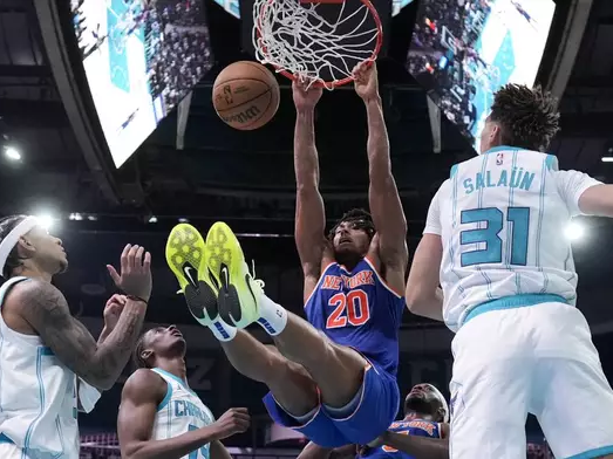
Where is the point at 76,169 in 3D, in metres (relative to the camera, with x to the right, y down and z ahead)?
(-3.21, -0.84, 12.09)

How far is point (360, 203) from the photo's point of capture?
40.3ft

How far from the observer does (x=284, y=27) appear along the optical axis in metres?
5.36

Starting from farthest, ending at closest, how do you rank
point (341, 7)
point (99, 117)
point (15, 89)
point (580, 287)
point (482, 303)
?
1. point (580, 287)
2. point (15, 89)
3. point (99, 117)
4. point (341, 7)
5. point (482, 303)

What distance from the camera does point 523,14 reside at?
7.09m

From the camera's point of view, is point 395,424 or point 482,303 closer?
point 482,303

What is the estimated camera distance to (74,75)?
7364 millimetres

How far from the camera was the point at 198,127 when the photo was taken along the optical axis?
41.1 ft

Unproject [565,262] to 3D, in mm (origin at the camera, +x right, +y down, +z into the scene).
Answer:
(843, 109, 2761)

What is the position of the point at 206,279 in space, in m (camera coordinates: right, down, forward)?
(-0.37, 0.18, 3.16)

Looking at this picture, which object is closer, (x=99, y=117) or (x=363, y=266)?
(x=363, y=266)

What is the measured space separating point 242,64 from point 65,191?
7507 millimetres

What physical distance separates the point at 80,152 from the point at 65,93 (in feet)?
15.0

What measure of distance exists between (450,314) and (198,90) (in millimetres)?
9716

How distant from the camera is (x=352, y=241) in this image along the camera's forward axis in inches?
177

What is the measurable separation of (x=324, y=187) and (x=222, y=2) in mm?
4822

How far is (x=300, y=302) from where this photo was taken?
12947mm

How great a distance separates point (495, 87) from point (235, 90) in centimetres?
327

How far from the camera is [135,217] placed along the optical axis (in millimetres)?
11714

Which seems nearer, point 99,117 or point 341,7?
point 341,7

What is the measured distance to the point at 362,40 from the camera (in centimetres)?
624

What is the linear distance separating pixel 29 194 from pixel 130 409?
27.2 ft

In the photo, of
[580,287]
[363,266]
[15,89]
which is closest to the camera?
[363,266]
